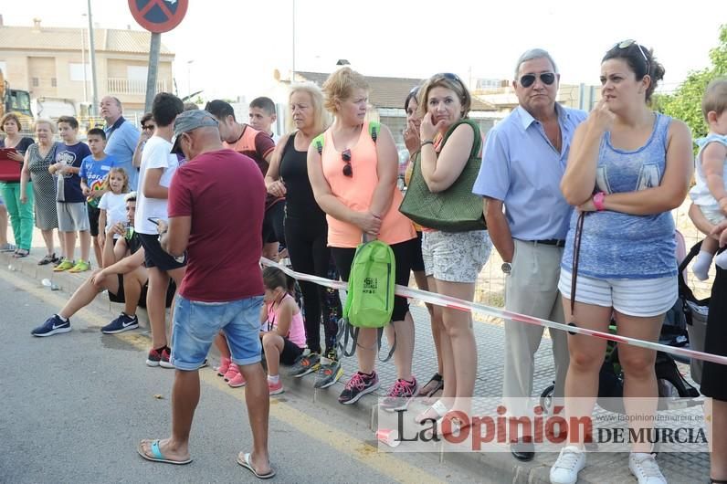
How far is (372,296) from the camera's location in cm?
421

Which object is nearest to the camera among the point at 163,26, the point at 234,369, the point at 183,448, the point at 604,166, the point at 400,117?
the point at 604,166

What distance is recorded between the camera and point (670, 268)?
320cm

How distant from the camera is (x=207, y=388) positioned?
513 centimetres

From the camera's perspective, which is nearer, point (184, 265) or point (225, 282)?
point (225, 282)

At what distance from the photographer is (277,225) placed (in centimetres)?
588

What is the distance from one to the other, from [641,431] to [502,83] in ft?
110

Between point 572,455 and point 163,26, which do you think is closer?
point 572,455

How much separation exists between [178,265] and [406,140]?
2120mm

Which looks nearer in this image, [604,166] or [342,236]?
[604,166]

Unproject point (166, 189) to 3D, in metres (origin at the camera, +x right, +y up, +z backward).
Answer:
(-1.49, 0.40, -5.38)

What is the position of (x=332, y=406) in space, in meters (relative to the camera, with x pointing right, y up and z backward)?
(-0.20, -1.10, -4.74)

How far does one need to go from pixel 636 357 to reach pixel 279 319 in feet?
8.58

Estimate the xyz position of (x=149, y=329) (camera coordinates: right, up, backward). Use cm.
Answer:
(-205, -83, -682)

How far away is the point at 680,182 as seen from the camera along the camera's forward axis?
310 cm

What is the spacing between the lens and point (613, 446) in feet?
11.9

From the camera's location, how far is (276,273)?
5.17m

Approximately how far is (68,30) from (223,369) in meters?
77.8

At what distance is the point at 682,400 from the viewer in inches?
143

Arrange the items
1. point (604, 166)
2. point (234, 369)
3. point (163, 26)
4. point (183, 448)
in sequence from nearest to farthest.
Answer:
point (604, 166) < point (183, 448) < point (234, 369) < point (163, 26)

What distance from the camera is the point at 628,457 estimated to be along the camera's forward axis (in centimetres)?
347

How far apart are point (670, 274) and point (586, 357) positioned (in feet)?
1.75

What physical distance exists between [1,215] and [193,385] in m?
8.20
